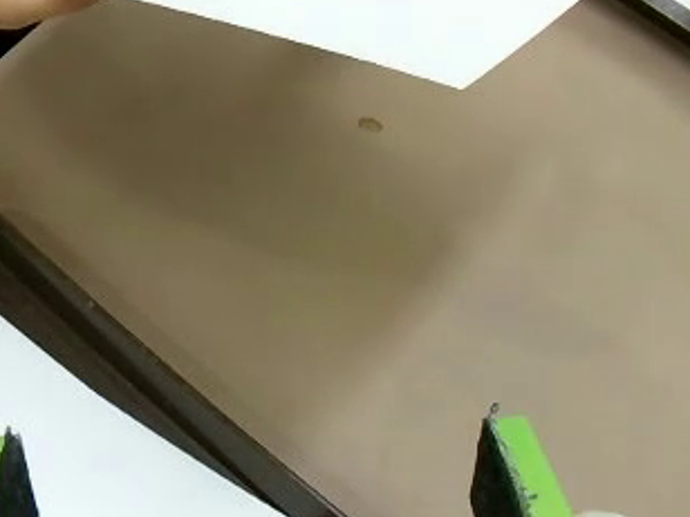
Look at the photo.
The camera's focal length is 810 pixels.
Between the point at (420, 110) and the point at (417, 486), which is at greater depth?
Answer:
The point at (420, 110)
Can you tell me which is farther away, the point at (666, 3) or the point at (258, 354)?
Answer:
The point at (666, 3)
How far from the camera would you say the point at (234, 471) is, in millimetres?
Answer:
435mm
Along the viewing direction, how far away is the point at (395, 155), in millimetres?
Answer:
530mm
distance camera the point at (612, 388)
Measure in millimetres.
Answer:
483mm
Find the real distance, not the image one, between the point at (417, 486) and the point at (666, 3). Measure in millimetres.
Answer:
420mm
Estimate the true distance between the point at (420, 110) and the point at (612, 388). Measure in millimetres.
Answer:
224mm
